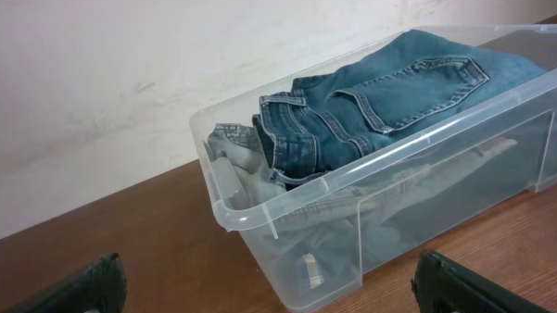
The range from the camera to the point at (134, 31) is 50.6 cm.
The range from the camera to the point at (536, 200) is 30.3 cm.
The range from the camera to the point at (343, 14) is 60.0 cm.
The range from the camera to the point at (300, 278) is 23.9 cm.
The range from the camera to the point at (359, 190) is 22.1 cm.
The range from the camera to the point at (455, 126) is 21.7 cm.
